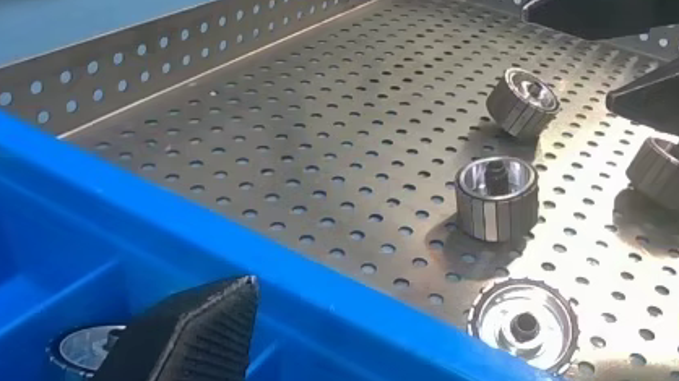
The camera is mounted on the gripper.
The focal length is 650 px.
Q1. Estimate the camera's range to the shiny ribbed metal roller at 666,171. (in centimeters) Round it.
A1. Looks like 31 cm.

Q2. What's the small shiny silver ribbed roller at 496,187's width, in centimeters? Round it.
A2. Approximately 4 cm.

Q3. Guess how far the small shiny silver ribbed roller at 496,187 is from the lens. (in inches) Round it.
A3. Its depth is about 11 in.

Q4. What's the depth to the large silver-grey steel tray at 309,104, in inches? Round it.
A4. It's 15 in away.

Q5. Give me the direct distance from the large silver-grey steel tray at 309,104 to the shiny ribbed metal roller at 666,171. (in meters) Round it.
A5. About 0.20 m.

